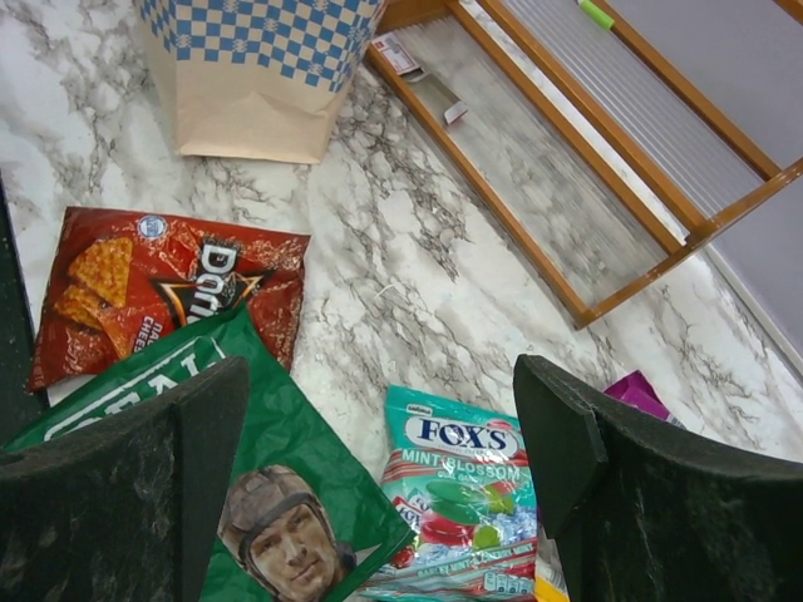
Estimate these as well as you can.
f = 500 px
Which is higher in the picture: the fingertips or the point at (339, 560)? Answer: The fingertips.
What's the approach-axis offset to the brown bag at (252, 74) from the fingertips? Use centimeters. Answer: 37.6 cm.
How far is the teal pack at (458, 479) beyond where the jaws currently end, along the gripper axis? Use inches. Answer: 2.4 in.
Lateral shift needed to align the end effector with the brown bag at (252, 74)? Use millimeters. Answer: 128 mm left.
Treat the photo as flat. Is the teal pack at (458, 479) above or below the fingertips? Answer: Below.
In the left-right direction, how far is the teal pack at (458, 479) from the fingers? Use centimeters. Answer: 5.2 cm right.
